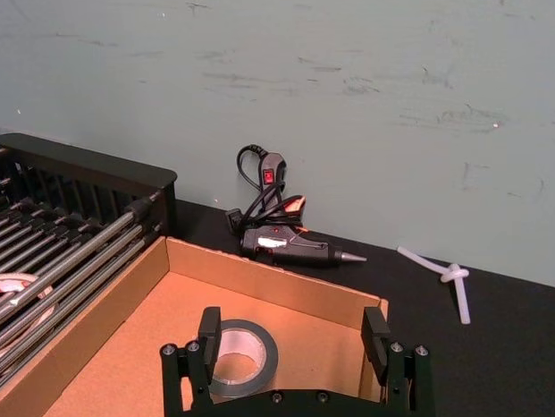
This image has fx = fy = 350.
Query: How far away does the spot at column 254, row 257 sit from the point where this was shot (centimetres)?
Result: approximately 35.2 centimetres
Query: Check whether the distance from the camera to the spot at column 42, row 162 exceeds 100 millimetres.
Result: yes
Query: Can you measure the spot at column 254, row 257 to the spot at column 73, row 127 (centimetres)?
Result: approximately 30.3 centimetres
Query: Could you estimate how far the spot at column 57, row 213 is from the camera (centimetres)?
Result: approximately 37.6 centimetres
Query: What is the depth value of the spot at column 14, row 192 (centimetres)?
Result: approximately 38.4 centimetres
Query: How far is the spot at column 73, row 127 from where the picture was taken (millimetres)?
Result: approximately 455 millimetres
